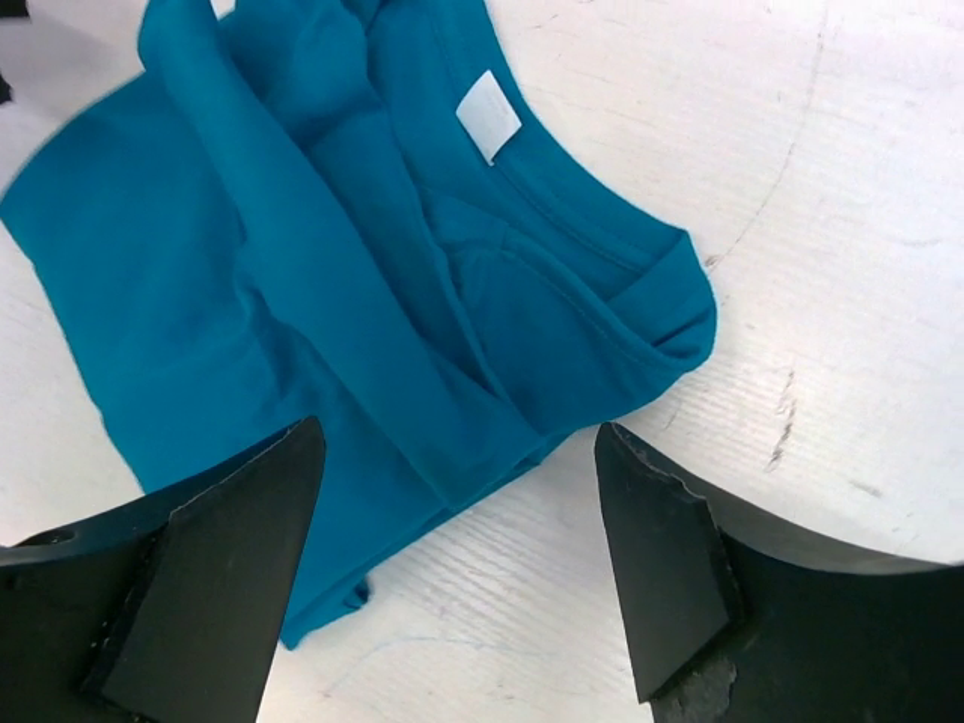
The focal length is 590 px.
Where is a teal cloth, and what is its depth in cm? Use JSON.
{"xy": [273, 237], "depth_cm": 17.9}
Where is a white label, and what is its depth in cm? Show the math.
Pixel: (487, 113)
Endpoints: (468, 131), (510, 104)
Size in the image = √((510 - 468)² + (131 - 104)²) = 50 px
Real size ≈ 1.9 cm
Depth = focal length × real size / size in the image = 590 × 1.9 / 50 = 22.4 cm
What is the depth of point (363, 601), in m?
0.23
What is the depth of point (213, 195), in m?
0.22
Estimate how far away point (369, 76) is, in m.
0.24
